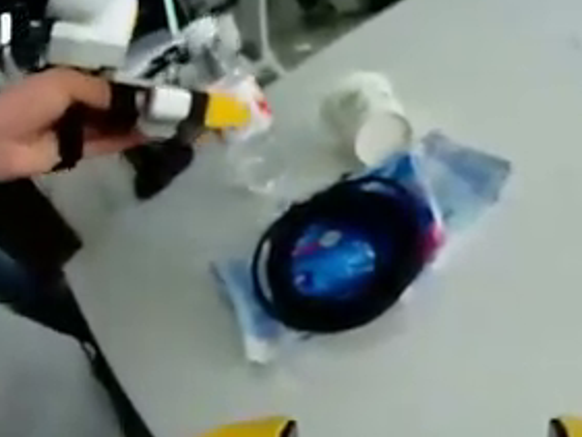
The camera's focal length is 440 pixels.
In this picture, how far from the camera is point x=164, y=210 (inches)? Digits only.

20.5

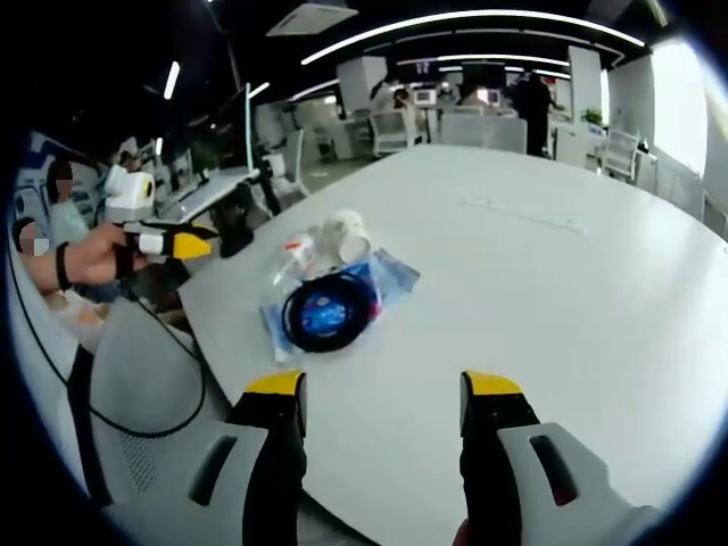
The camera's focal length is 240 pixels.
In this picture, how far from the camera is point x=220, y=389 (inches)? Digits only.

9.8

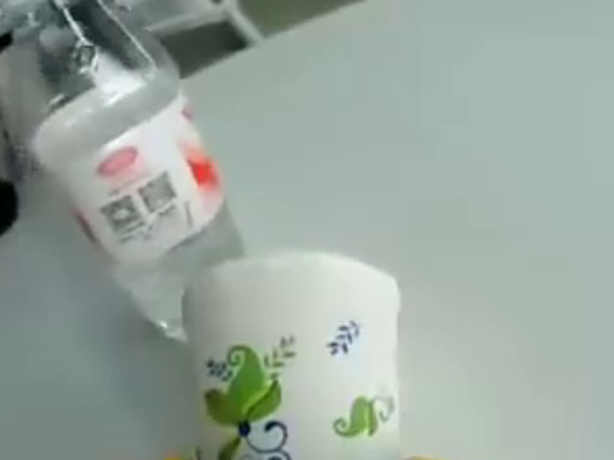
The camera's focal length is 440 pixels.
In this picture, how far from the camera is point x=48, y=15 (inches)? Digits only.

3.9

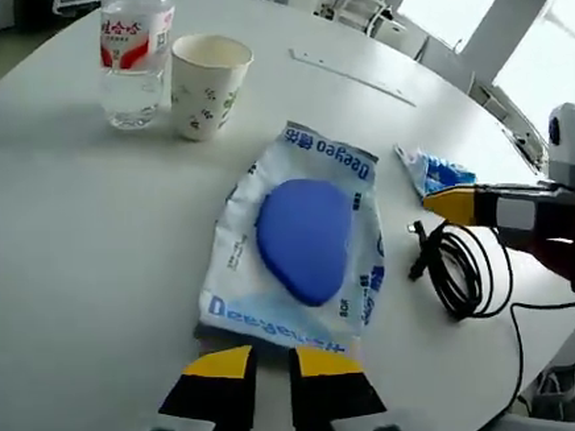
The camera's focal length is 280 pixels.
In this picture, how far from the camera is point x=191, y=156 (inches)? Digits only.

8.7

